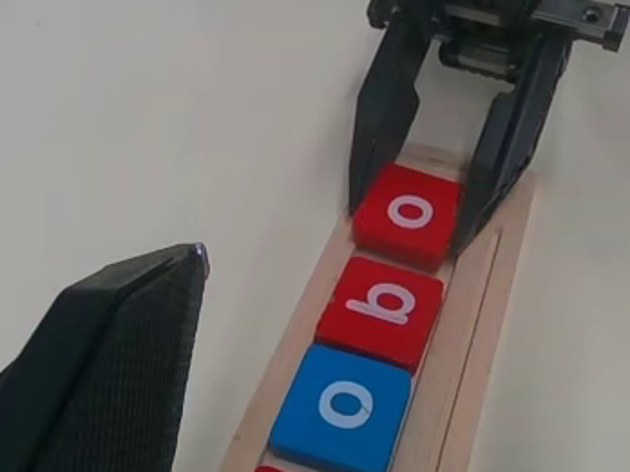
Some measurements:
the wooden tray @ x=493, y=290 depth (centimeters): 21.8
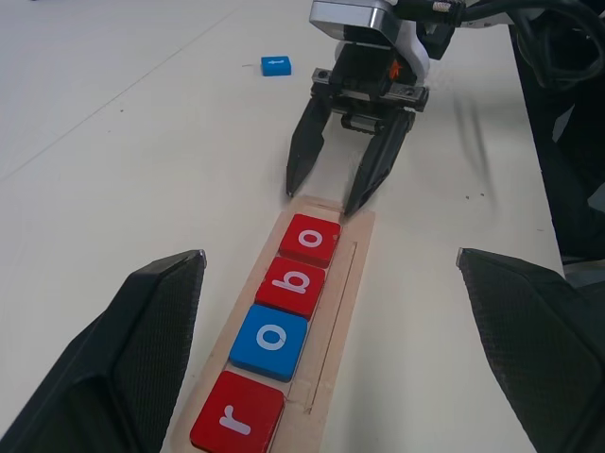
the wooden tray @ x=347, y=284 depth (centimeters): 20.9
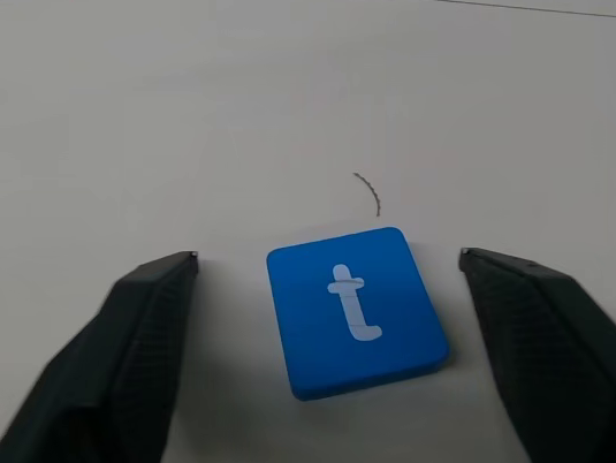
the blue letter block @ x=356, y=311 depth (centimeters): 10.0
